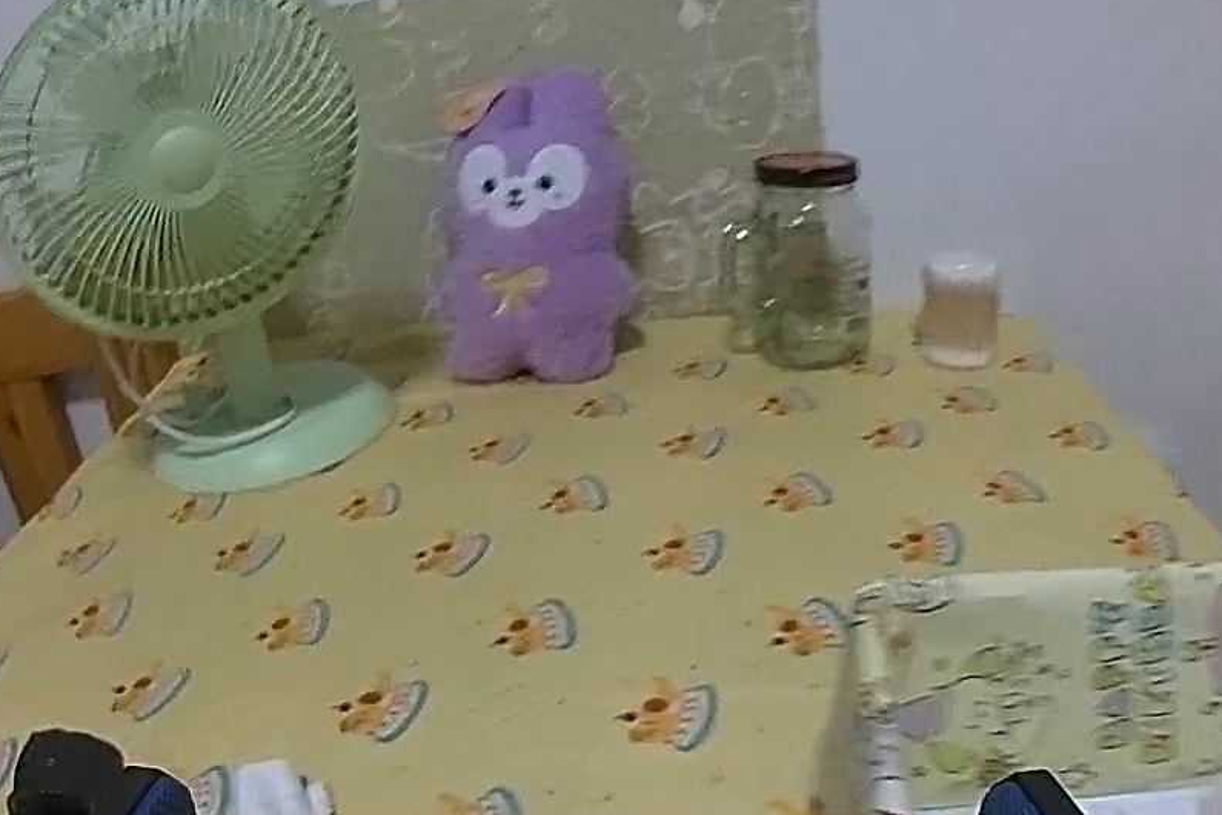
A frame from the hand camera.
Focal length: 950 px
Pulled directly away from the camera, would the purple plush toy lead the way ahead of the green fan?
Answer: yes
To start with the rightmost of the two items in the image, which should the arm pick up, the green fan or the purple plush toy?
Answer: the purple plush toy
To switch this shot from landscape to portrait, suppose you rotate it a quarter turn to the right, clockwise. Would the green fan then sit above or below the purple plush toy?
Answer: above
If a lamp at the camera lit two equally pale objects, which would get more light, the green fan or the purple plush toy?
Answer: the green fan
